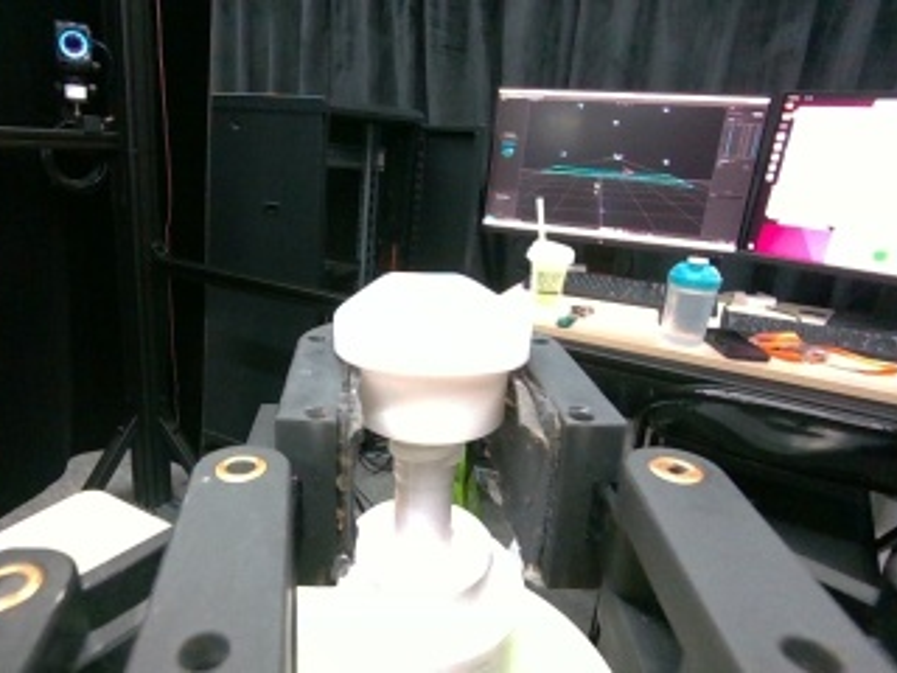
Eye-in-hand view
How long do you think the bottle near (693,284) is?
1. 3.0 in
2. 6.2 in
2. 6.2 in
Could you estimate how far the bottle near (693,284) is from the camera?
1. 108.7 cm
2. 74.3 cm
1. 108.7 cm
